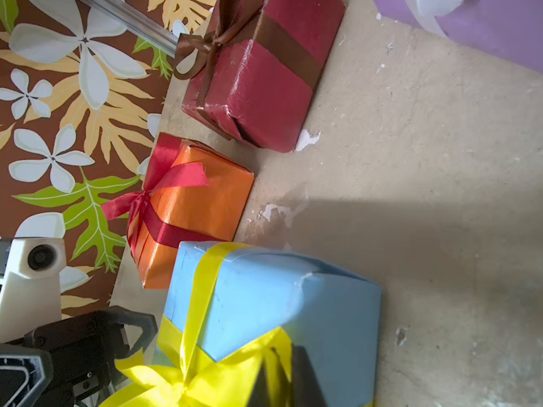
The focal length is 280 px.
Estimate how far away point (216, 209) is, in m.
0.29
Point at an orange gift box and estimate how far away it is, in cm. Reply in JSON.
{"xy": [187, 205], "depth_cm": 26.9}
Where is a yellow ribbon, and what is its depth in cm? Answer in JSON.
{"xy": [207, 387], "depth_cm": 12.3}
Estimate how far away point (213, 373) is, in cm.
12.3
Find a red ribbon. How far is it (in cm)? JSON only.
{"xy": [165, 175], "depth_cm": 27.9}
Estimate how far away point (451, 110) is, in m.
0.17
